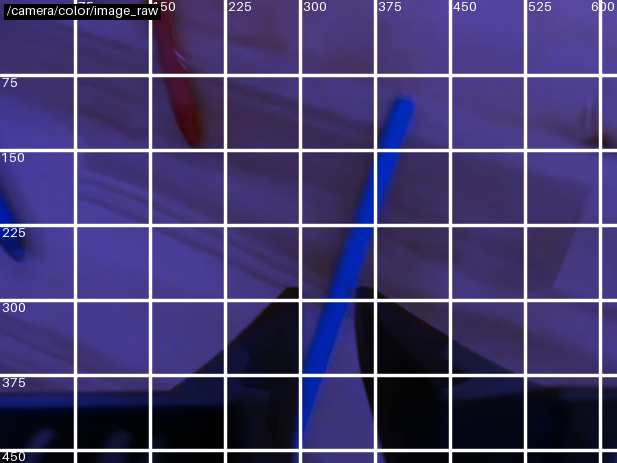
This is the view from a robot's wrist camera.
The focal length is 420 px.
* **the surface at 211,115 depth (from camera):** 151 mm
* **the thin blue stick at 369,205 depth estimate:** 144 mm
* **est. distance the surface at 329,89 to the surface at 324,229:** 49 mm
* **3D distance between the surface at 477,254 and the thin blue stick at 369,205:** 40 mm
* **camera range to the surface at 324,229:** 148 mm
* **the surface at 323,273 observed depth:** 148 mm
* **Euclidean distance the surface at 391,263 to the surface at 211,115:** 84 mm
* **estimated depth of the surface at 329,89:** 147 mm
